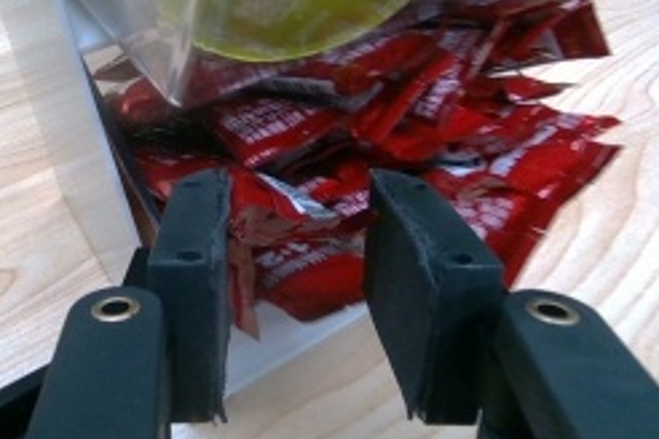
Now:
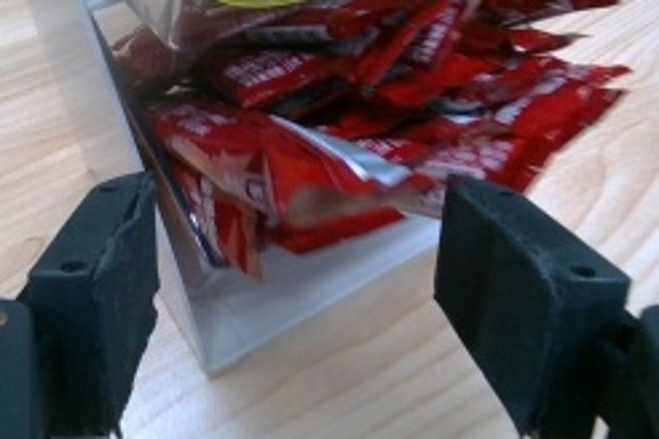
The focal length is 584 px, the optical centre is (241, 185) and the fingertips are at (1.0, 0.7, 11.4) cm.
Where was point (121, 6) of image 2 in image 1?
[114, 49]
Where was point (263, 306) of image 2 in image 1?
[245, 347]
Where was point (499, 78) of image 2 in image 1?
[496, 130]
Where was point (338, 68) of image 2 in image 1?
[342, 125]
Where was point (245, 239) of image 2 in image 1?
[241, 295]
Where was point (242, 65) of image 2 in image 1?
[240, 116]
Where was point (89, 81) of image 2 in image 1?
[66, 101]
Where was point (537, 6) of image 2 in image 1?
[529, 55]
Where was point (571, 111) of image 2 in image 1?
[566, 164]
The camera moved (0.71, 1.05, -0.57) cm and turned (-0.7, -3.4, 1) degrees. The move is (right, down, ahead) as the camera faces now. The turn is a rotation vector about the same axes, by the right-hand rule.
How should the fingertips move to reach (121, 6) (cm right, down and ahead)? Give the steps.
Match in image 1: (114, 49)
Lens distortion: small
With the camera's turn undone = (114, 49) rotated by (0.7, 3.4, -1) degrees = (147, 45)
Parallax in y = 45 - 6 = 39 px
Pixels from centre = 45 - 185 = -140 px
Depth = (focal length * move down - pixels from centre * move ahead) / parallax = (584 * 1.05 - (-140) * (-0.57)) / 39 = (613.2 - 79.8) / 39 = 533.4 / 39 = 13.7 cm
Right of the camera = (x - centre x) * depth / focal length = (121 - 241) * 13.7 / 584 = -2.8 cm
Down from the camera = (y - centre y) * depth / focal length = (6 - 185) * 13.7 / 584 = -4.2 cm
From the fingertips = (right, down, depth) - fingertips = (-2.8, -4.2, 13.7) - (1.0, 0.7, 11.4) = (-3.8, -4.9, 2.3) cm
Between the fingers? no
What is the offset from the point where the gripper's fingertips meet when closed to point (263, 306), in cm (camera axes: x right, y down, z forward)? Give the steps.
Match in image 1: (245, 347)
Lens distortion: small
With the camera's turn undone = (245, 347) rotated by (0.7, 3.4, -1) degrees = (282, 339)
Parallax in y = 339 - 306 = 33 px
Pixels from centre = 339 - 185 = 154 px
Depth = (focal length * move down - pixels from centre * move ahead) / parallax = (584 * 1.05 - 154 * (-0.57)) / 33 = (613.2 - (-87.78)) / 33 = 700.98 / 33 = 21.2 cm
Right of the camera = (x - centre x) * depth / focal length = (263 - 241) * 21.2 / 584 = 0.8 cm
Down from the camera = (y - centre y) * depth / focal length = (306 - 185) * 21.2 / 584 = 4.4 cm
From the fingertips = (right, down, depth) - fingertips = (0.8, 4.4, 21.2) - (1.0, 0.7, 11.4) = (-0.2, 3.7, 9.8) cm
Between the fingers? no
